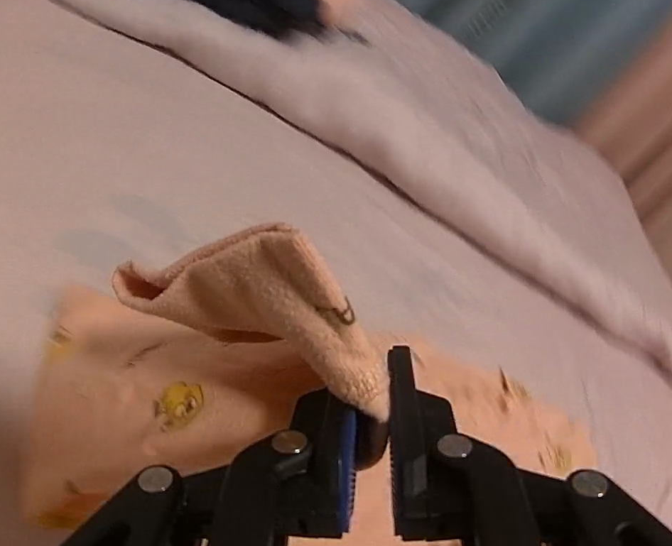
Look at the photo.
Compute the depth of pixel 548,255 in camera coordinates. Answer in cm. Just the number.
46
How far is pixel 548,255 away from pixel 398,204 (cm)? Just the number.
19
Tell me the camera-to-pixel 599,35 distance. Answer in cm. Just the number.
84
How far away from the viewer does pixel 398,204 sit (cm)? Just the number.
46
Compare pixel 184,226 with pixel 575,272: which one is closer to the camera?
pixel 184,226
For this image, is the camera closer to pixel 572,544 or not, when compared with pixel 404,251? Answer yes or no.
yes
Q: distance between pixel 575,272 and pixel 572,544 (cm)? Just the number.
50
